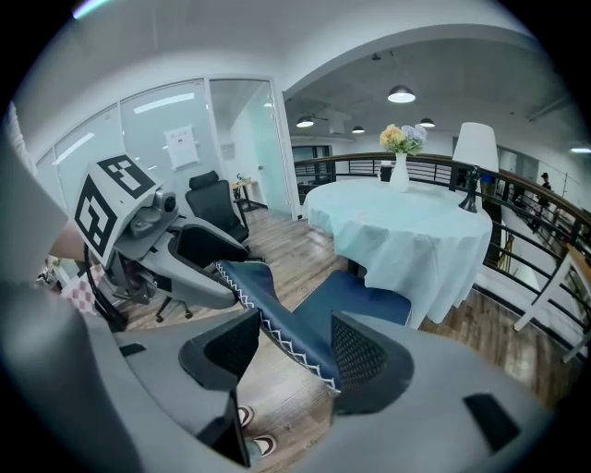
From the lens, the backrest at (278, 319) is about 10 centimeters away.
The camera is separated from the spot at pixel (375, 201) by 51 centimeters.
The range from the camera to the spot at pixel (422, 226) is 31 centimeters.
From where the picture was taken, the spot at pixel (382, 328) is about 6 centimeters away.
